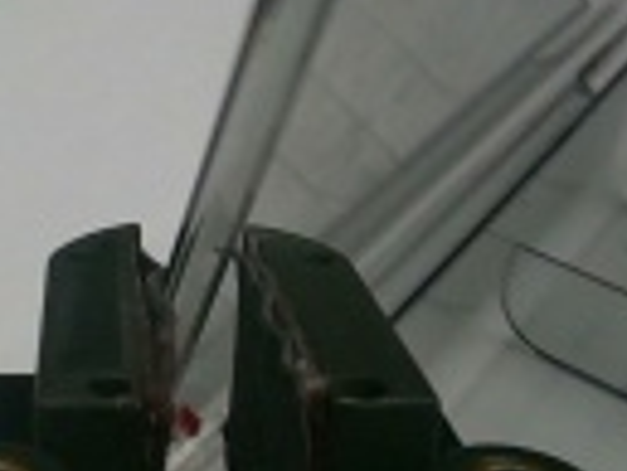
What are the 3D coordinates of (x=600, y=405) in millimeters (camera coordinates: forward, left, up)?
(228, -56, -35)

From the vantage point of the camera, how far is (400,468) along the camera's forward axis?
0.255ft

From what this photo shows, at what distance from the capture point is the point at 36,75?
12.00 inches

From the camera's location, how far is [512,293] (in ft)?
0.812

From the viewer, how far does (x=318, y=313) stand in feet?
0.293

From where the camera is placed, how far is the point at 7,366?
8.54 inches

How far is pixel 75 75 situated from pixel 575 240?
0.475 feet

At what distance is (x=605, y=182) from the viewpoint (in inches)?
11.18

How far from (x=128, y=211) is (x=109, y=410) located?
0.622 feet

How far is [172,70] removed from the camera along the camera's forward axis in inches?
12.33

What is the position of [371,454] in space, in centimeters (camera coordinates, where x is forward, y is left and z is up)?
(7.7, -0.4, -1.6)

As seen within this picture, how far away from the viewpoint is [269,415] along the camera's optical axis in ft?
0.285

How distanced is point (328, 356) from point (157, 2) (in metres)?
0.281

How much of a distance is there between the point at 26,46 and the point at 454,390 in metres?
0.174

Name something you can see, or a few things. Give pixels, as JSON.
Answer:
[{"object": "lid", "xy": [449, 21]}]
